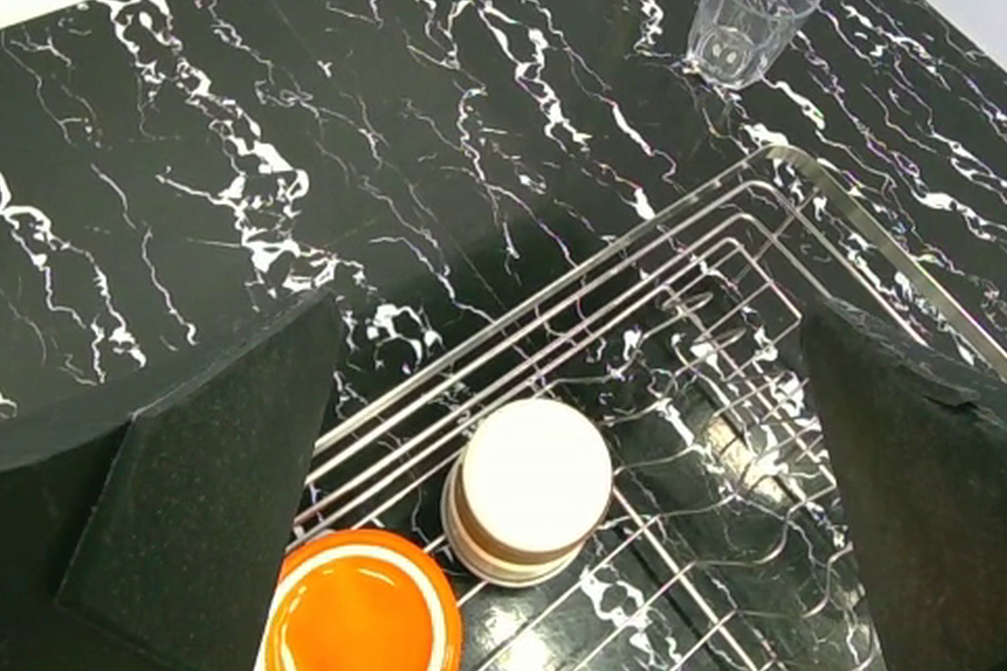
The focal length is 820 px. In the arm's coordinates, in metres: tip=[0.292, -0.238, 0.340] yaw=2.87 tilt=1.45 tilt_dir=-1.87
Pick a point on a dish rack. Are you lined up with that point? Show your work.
Dish rack: at (714, 592)
Where the gripper would land if it went straight down: (445, 591)
Offset right in the picture ≈ 0.147 m
Offset up in the picture ≈ 0.006 m
Picture right, in the arm's axes = (cos(yaw), sin(yaw)) = (cos(2.87), sin(2.87)) = (-0.963, 0.268)
Picture up, in the arm's axes = (-sin(yaw), cos(yaw)) = (-0.268, -0.963)
Move = offset right × picture right + offset up × picture up = 0.147 × (-0.963, 0.268) + 0.006 × (-0.268, -0.963) = (-0.143, 0.034) m
Target = tip + move = (0.292, -0.238) + (-0.143, 0.034) = (0.149, -0.204) m
Distance to move = √((-0.143)² + 0.034²) = 0.147 m
Lined up (within 0.02 m)? 0.147 ≥ 0.02, so no
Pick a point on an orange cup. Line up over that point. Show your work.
Orange cup: at (361, 634)
Where the gripper would land if it went straight down: (445, 591)
Offset right in the picture ≈ -0.036 m
Offset up in the picture ≈ -0.032 m
Picture right, in the arm's axes = (cos(yaw), sin(yaw)) = (cos(2.87), sin(2.87)) = (-0.963, 0.268)
Picture up, in the arm's axes = (-sin(yaw), cos(yaw)) = (-0.268, -0.963)
Move = offset right × picture right + offset up × picture up = -0.036 × (-0.963, 0.268) + (-0.032) × (-0.268, -0.963) = (0.043, 0.021) m
Target = tip + move = (0.292, -0.238) + (0.043, 0.021) = (0.335, -0.217) m
Distance to move = √(0.043² + 0.021²) = 0.048 m
Lined up before the move (within 0.02 m)? 0.048 ≥ 0.02, so no
